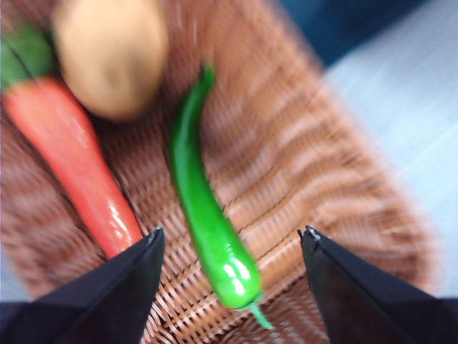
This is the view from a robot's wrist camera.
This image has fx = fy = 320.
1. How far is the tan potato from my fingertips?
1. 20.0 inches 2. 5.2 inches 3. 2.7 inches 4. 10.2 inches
2
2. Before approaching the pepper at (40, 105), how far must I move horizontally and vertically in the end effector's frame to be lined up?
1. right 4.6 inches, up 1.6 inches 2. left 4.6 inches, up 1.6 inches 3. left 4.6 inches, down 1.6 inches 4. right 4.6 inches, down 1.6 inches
2
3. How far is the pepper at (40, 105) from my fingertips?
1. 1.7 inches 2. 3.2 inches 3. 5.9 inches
3
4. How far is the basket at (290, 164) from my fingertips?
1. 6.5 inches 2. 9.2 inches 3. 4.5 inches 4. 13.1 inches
3
